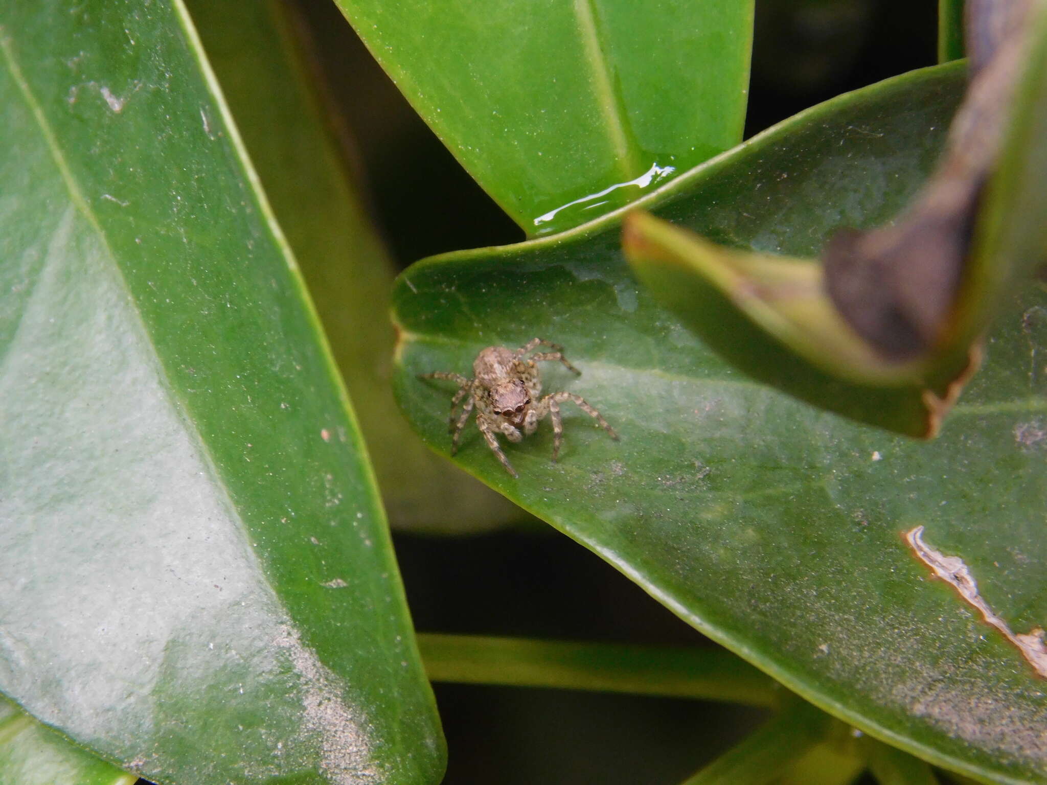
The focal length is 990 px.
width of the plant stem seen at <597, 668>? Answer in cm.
0.3cm
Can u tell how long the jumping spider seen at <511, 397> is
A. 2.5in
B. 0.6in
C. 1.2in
B
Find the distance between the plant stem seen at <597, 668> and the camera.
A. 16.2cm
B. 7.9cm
B
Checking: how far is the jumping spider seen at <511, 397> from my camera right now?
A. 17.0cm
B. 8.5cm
B
